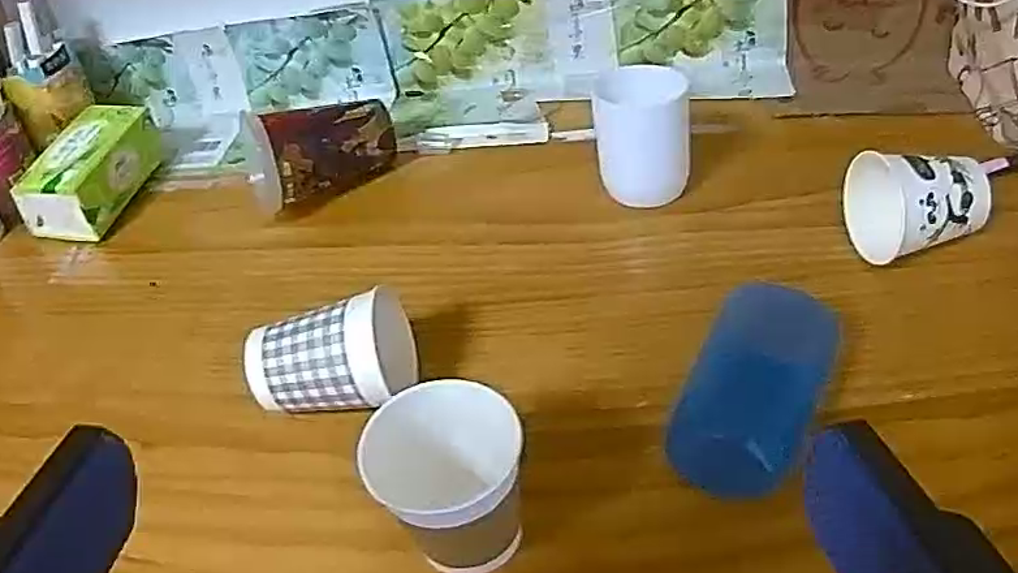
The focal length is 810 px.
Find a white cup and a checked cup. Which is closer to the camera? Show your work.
White cup: at (641, 137), depth ≈ 53.4 cm
Checked cup: at (328, 349), depth ≈ 42.9 cm
Comparison: 42.9 < 53.4
Closer: checked cup
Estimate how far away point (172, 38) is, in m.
0.759
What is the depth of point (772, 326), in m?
0.385
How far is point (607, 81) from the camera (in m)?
0.554
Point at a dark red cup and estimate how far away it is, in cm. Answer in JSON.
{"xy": [326, 156], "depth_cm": 61.4}
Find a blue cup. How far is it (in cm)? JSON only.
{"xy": [751, 388], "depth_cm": 36.6}
